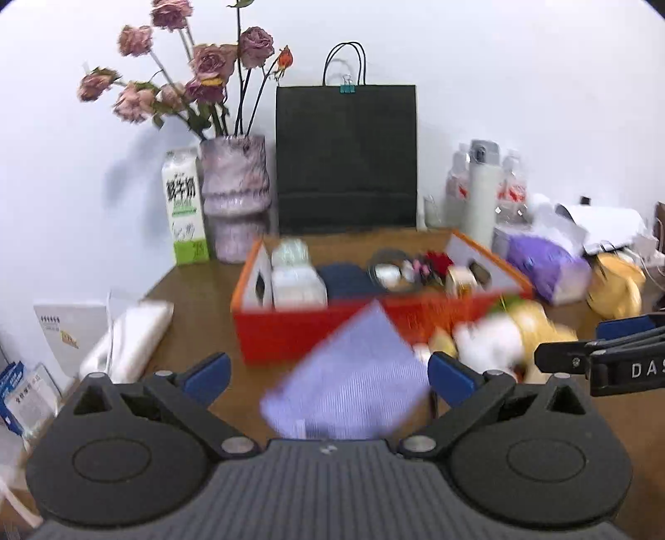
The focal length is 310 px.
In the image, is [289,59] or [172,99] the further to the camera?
[172,99]

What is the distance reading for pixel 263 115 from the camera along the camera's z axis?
1.843 feet

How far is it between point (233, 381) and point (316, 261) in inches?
10.12

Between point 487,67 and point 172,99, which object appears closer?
point 172,99

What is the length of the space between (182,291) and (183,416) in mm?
458

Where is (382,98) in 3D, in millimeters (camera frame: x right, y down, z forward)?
(92, -312, 469)

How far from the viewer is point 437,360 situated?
12.5 centimetres

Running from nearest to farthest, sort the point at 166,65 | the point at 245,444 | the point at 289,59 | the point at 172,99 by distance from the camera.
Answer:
the point at 245,444 → the point at 289,59 → the point at 172,99 → the point at 166,65

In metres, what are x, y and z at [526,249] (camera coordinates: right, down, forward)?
(0.326, -0.047, 0.438)

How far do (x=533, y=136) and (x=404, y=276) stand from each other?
52.3 cm

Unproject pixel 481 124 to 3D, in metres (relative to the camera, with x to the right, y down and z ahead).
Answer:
(0.339, -0.344, 0.574)

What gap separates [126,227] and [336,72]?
0.615m

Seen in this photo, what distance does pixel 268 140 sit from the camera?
1.901ft

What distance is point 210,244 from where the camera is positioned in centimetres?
61.3

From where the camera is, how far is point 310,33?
493mm

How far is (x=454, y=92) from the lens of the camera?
21.48 inches

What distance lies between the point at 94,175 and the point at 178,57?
36.5 centimetres

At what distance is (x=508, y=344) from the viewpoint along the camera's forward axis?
249mm

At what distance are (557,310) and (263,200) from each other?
532mm

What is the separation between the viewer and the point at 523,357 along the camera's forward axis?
0.244 m

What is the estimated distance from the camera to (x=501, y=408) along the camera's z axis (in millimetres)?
75

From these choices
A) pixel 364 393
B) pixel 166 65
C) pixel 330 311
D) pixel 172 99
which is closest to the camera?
pixel 364 393

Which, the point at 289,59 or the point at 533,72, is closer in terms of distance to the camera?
the point at 289,59
